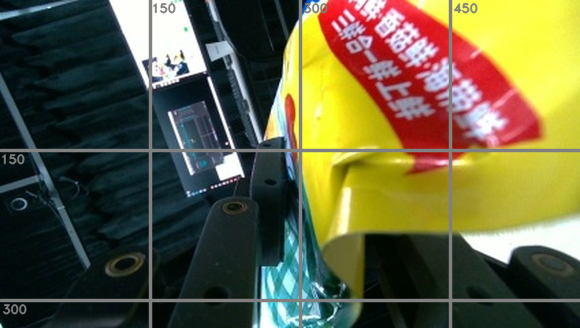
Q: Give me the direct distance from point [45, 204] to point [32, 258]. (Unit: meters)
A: 0.43 m
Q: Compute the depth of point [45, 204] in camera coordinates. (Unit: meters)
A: 2.09 m
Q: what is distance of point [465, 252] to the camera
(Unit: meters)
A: 0.06 m
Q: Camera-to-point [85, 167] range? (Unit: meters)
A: 2.11 m
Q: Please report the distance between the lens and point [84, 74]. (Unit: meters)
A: 2.03 m
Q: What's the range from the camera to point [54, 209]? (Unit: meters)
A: 2.10 m
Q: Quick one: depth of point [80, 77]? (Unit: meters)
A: 2.03 m
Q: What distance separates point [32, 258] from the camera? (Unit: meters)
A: 2.14 m
